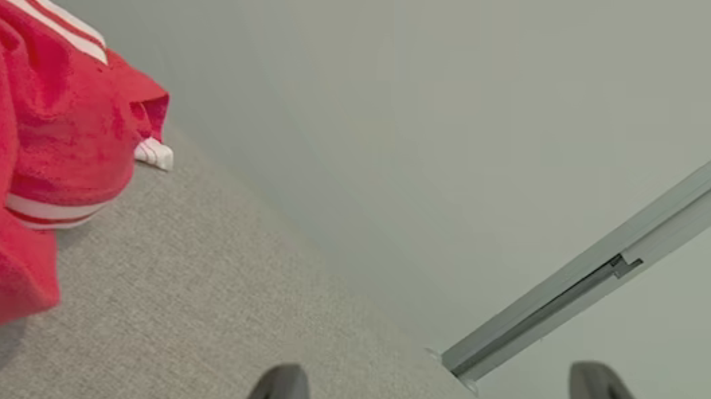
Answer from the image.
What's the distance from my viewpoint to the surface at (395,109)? Maybe 26.7 in.
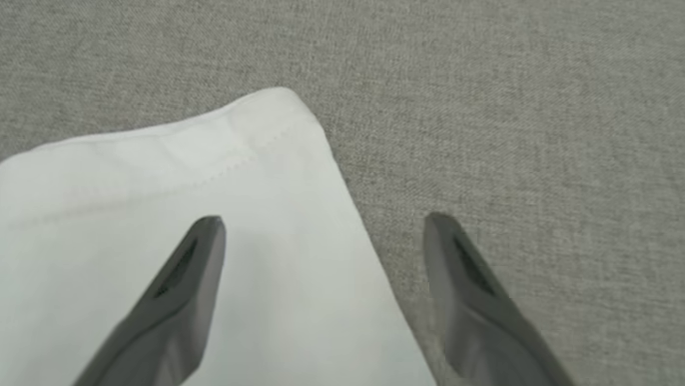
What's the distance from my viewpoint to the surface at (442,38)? Maybe 7.6 in.
